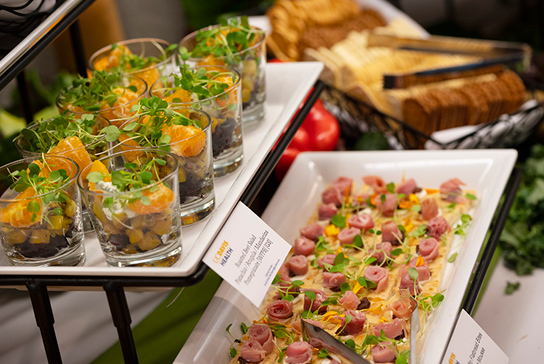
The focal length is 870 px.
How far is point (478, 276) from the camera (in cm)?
76.7
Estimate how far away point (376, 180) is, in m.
0.921
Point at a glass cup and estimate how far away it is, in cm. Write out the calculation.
Pixel: (137, 215)
Endpoints: (125, 152), (146, 266)
Span in the image = √((146 - 125)² + (266 - 152)²) = 116 px
Real span ≈ 8.1 cm
Distance from the camera = focal length × real span / span in the image = 870 × 8.1 / 116 = 60.8 cm
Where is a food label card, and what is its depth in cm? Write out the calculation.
Pixel: (247, 253)
Endpoints: (238, 203), (258, 306)
Span in the image = √((258 - 238)² + (306 - 203)²) = 105 px
Real span ≈ 8.1 cm
Distance from the camera = focal length × real span / span in the image = 870 × 8.1 / 105 = 67.1 cm
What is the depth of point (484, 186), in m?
0.887
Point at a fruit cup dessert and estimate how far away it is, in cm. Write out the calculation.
Pixel: (179, 143)
Endpoints: (144, 99), (213, 208)
Span in the image = √((213 - 144)² + (208 - 99)²) = 129 px
Real span ≈ 9.8 cm
Distance from the camera = focal length × real span / span in the image = 870 × 9.8 / 129 = 66.1 cm
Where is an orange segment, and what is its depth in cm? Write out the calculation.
Pixel: (155, 200)
Endpoints: (132, 210), (173, 192)
Span in the image = √((173 - 132)² + (210 - 192)²) = 45 px
Real span ≈ 3.1 cm
Distance from the camera = focal length × real span / span in the image = 870 × 3.1 / 45 = 59.9 cm
